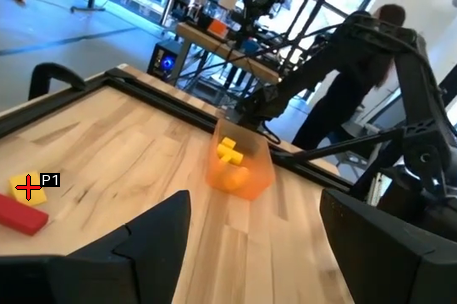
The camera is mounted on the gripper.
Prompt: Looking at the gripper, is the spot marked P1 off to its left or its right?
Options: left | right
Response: left

